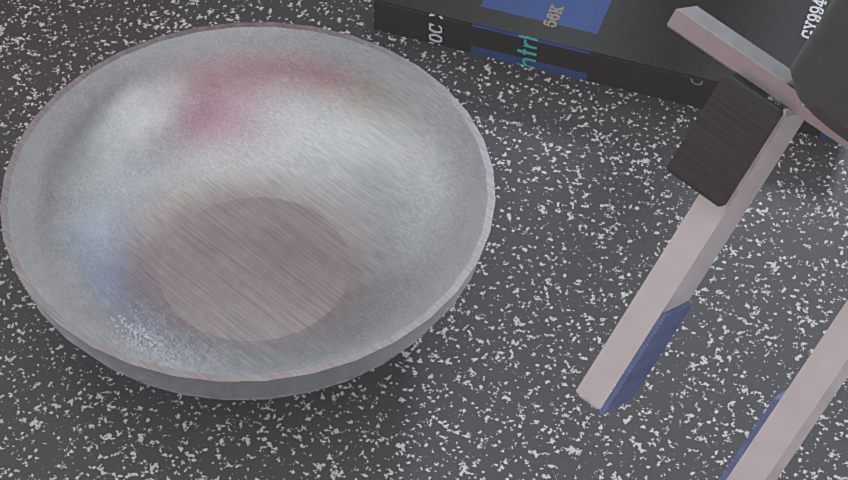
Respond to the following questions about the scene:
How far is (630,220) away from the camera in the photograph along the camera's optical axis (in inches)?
35.54

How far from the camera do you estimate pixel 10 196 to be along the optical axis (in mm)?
839

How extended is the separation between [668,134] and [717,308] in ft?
0.333

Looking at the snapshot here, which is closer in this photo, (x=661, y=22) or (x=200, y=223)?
(x=200, y=223)

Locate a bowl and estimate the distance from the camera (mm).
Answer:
[248,209], 899 mm

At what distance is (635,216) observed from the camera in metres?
0.904

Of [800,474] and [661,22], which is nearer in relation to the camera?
[800,474]

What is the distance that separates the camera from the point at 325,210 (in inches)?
35.37

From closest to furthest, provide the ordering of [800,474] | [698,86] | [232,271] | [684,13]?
1. [684,13]
2. [800,474]
3. [232,271]
4. [698,86]

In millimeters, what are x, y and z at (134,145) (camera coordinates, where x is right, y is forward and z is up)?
(-123, 902, 40)

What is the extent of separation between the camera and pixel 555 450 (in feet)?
2.694

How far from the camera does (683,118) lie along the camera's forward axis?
0.945 metres

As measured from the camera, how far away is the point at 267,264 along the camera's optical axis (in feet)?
2.881

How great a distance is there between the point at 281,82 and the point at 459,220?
110 mm

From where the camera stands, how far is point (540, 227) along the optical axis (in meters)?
0.899

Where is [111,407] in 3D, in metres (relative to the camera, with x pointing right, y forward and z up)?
(-0.123, 0.832, -0.066)

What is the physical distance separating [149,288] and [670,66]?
253 millimetres

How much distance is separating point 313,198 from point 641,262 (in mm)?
142
